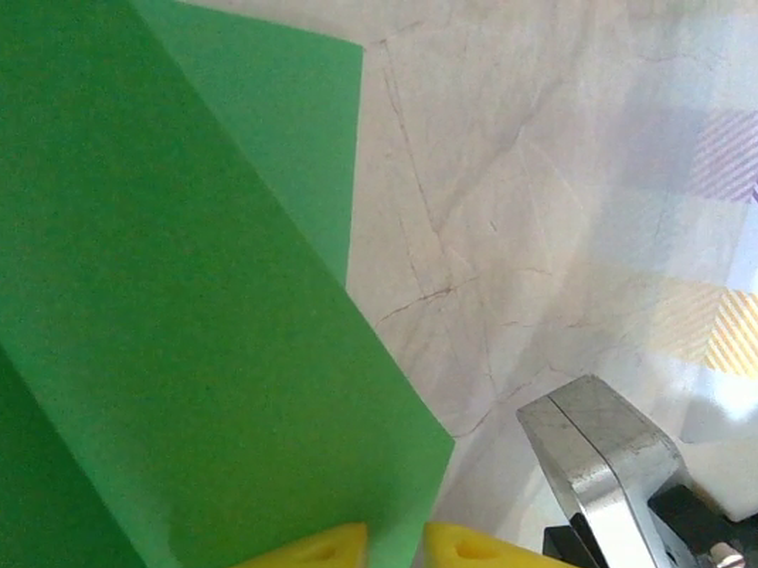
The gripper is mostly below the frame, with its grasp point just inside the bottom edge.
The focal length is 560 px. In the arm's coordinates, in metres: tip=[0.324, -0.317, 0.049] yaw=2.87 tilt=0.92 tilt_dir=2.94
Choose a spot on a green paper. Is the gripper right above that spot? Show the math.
Green paper: pixel (279, 85)
Where the gripper would land: (377, 542)
Offset right in the picture ~ 0.000 m
Offset up in the picture ~ 0.072 m
Picture right, in the arm's axes = (cos(yaw), sin(yaw)) = (cos(2.87), sin(2.87)) = (-0.963, 0.268)
Picture up, in the arm's axes = (-sin(yaw), cos(yaw)) = (-0.268, -0.963)
Move = offset right * picture right + offset up * picture up = 0.000 * (-0.963, 0.268) + 0.072 * (-0.268, -0.963) = (-0.019, -0.069) m
Goal = tip + move = (0.324, -0.317) + (-0.019, -0.069) = (0.305, -0.386) m
Length of the move = sqrt((-0.019)**2 + (-0.069)**2) = 0.072 m
Lined up (within 0.02 m)? 0.072 >= 0.02, so no
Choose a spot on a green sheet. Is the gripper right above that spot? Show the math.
Green sheet: pixel (210, 376)
Where the gripper would land: (377, 542)
Offset right in the picture ~ -0.022 m
Offset up in the picture ~ 0.038 m
Picture right, in the arm's axes = (cos(yaw), sin(yaw)) = (cos(2.87), sin(2.87)) = (-0.963, 0.268)
Picture up, in the arm's axes = (-sin(yaw), cos(yaw)) = (-0.268, -0.963)
Move = offset right * picture right + offset up * picture up = -0.022 * (-0.963, 0.268) + 0.038 * (-0.268, -0.963) = (0.011, -0.042) m
Goal = tip + move = (0.324, -0.317) + (0.011, -0.042) = (0.335, -0.359) m
Length of the move = sqrt(0.011**2 + (-0.042)**2) = 0.043 m
Lined up (within 0.02 m)? 0.043 >= 0.02, so no
